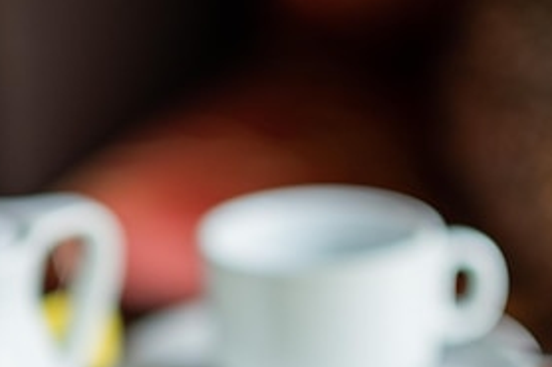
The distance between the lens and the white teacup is 944 millimetres.
